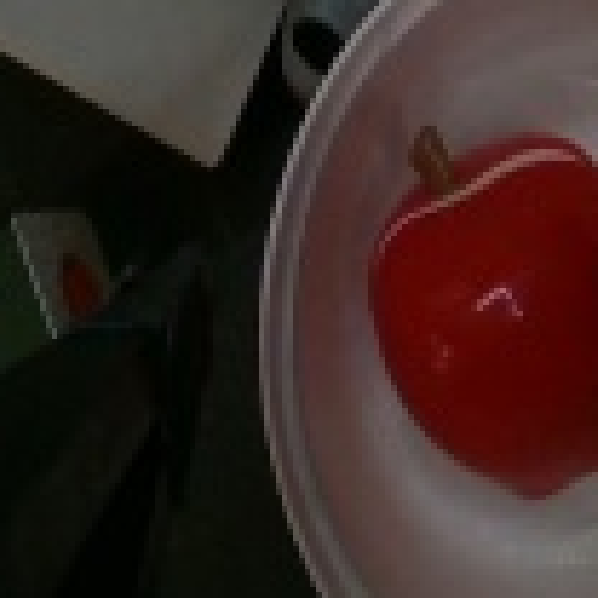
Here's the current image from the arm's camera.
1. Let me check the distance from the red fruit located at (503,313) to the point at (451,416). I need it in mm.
approx 19 millimetres
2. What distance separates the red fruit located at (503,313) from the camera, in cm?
I'd estimate 16.4 centimetres.
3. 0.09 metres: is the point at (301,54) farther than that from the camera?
Yes
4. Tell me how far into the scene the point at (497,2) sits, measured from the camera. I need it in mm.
The point at (497,2) sits about 174 millimetres away.
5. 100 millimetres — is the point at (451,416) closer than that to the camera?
No
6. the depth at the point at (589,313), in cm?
16.3 centimetres.
